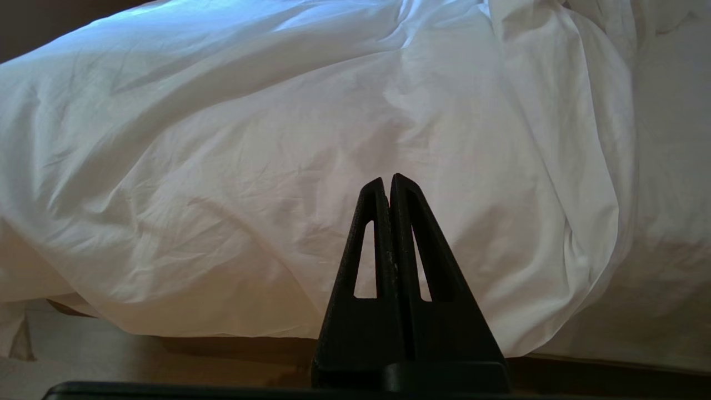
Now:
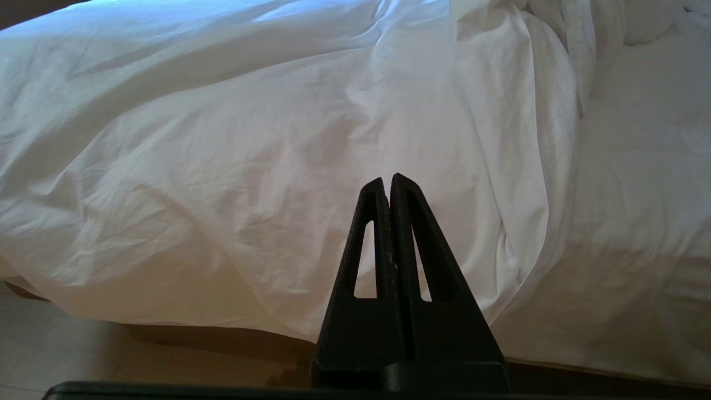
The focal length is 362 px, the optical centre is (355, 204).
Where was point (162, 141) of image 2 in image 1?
[212, 153]
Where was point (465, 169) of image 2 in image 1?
[523, 169]
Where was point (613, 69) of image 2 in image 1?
[639, 60]
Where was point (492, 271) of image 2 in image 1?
[561, 271]
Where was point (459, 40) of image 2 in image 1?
[505, 39]
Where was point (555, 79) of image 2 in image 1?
[607, 75]
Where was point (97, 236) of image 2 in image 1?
[154, 252]
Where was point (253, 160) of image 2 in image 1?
[306, 169]
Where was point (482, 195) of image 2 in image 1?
[545, 195]
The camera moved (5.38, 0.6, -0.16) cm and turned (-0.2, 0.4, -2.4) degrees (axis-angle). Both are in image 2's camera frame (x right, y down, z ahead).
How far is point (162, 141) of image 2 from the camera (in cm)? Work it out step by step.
Same point in image 1: (212, 153)
Lens distortion: small
Without the rotation = (212, 153) rotated by (0.2, -0.4, 2.4) degrees = (211, 146)
Disparity in x = 211 − 162 = 49 px
Pixels from centre = 211 − 355 = -144 px
Depth = (focal length × move right − pixels from centre × move ahead) ÷ disparity = (362 × 5.38 − (-144) × (-0.16)) ÷ 49 = (1947.56 − 23.04) ÷ 49 = 1924.52 ÷ 49 = 39.3 cm
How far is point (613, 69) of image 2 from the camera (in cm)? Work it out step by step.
Same point in image 1: (639, 60)
Lens distortion: small
Without the rotation = (639, 60) rotated by (0.2, -0.4, 2.4) degrees = (641, 71)
Disparity in x = 641 − 613 = 28 px
Pixels from centre = 641 − 355 = 286 px
Depth = (focal length × move right − pixels from centre × move ahead) ÷ disparity = (362 × 5.38 − 286 × (-0.16)) ÷ 28 = (1947.56 − (-45.76)) ÷ 28 = 1993.32 ÷ 28 = 71.2 cm
